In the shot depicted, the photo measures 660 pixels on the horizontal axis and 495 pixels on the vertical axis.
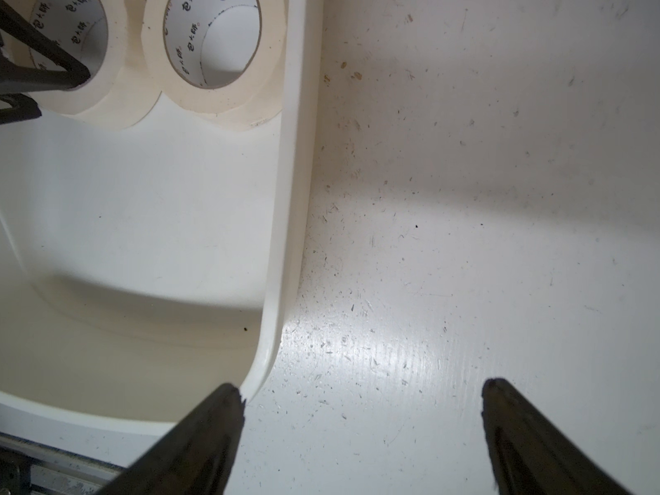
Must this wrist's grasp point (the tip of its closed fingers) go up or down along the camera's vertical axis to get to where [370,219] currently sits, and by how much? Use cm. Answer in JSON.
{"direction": "up", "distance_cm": 7.2}

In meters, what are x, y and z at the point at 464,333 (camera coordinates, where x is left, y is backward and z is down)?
(-0.109, -0.216, 0.064)

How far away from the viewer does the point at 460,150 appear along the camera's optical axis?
207 mm

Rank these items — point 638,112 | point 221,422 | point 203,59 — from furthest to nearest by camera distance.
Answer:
point 203,59, point 638,112, point 221,422

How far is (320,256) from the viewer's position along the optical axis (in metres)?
0.240

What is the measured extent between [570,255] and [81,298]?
0.442 meters

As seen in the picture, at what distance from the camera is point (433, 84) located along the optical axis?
20.8 centimetres

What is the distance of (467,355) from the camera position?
217 millimetres

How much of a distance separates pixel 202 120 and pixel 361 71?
5.70 inches

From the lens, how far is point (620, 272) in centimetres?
18.6

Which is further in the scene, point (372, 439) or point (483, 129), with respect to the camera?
point (372, 439)

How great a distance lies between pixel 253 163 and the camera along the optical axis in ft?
0.812

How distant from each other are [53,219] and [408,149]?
1.152 ft

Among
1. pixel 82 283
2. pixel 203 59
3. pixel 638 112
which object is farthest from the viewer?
pixel 82 283

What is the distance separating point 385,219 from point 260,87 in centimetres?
13.0

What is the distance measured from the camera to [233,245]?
257 mm

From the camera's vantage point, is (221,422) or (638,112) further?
(638,112)

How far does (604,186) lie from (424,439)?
23.2 centimetres

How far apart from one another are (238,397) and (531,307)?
0.704 feet

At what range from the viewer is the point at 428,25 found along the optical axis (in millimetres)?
205

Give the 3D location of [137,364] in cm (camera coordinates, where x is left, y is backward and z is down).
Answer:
(16.6, -25.8, 9.5)

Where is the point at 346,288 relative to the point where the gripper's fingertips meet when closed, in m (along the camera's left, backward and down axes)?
(-0.002, -0.143, -0.017)

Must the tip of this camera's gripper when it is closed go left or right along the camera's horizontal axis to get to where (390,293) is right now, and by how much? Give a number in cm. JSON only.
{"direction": "right", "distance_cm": 3.8}

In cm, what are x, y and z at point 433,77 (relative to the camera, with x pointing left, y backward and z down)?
(-8.1, -20.7, -12.3)

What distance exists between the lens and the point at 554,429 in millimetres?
68

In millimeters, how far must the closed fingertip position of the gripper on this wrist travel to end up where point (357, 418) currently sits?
175

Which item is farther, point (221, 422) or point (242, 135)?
point (242, 135)
